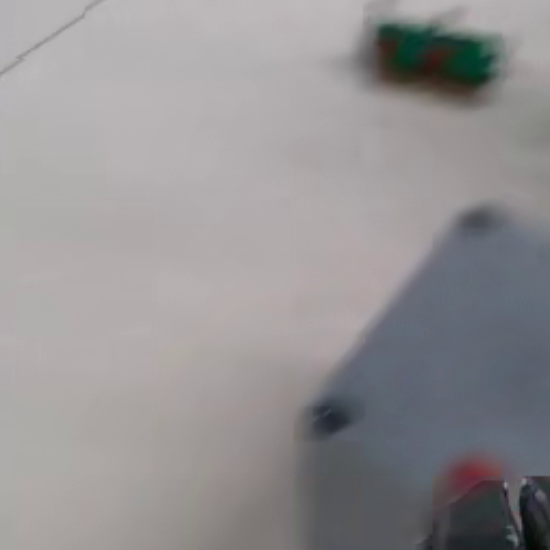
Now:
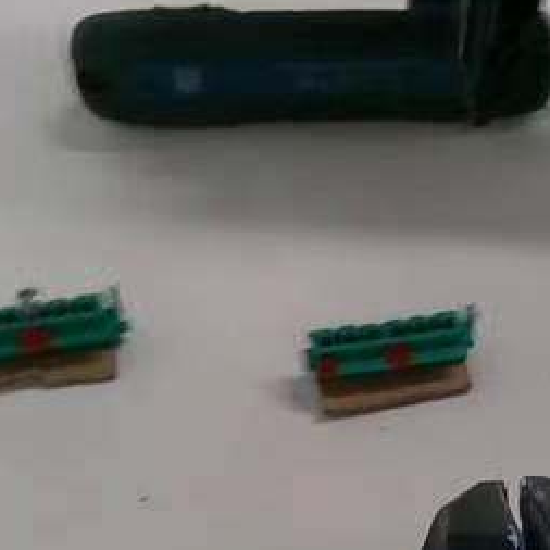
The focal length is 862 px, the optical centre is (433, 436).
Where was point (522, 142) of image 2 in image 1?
out of view
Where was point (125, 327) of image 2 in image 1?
[498, 72]
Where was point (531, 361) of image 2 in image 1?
out of view
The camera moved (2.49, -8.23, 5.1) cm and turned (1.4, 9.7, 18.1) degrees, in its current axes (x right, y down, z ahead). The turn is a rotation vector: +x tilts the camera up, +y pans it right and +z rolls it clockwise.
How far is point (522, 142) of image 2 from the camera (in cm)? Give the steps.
Same point in image 1: out of view, so can't triangulate
Depth by eye: about 33.2 cm
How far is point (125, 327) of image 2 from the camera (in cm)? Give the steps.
Same point in image 1: (498, 72)
Lens distortion: small
Corrected for the turn = (498, 72) rotated by (-1.4, -9.7, -18.1) degrees = (241, 113)
Parallax in y = 113 - 327 = -214 px
Pixels from centre = 113 - 436 = -323 px
Depth = (focal length * move down - pixels from centre * move ahead) / parallax = (862 * (-8.23) - (-323) * 5.1) / (-214) = (-7094.26 - (-1647.3)) / (-214) = -5446.96 / (-214) = 25.5 cm
